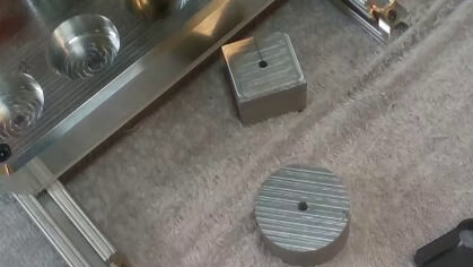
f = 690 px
(1) Any idea how wide the grooved metal disc is, in m?
Solution: Looks like 0.048 m.
(2) From this photo, how wide is the square metal block @ (268, 82), in m?
Solution: It measures about 0.039 m.
